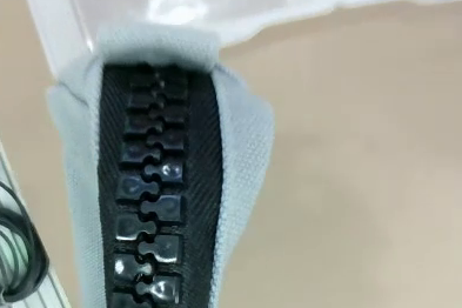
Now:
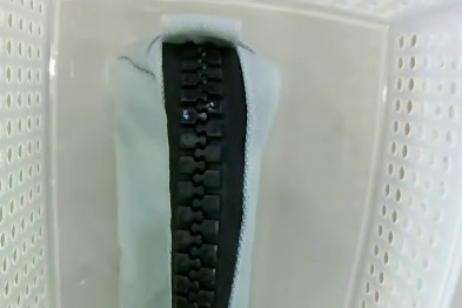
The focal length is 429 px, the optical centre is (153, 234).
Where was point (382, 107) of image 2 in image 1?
out of view
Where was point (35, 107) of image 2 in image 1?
out of view
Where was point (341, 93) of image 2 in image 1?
out of view
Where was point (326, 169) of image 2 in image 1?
out of view
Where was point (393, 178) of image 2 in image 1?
out of view
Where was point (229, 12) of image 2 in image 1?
out of view
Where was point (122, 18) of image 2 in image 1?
out of view
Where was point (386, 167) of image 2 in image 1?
out of view
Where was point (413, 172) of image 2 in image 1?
out of view
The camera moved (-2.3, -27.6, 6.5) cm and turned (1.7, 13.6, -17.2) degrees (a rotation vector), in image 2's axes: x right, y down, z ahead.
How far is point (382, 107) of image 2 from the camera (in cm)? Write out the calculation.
In image 1: out of view, so can't triangulate
Estimated depth ≈ 21.2 cm
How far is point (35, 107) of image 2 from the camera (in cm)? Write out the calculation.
In image 1: out of view, so can't triangulate
Estimated depth ≈ 20.4 cm
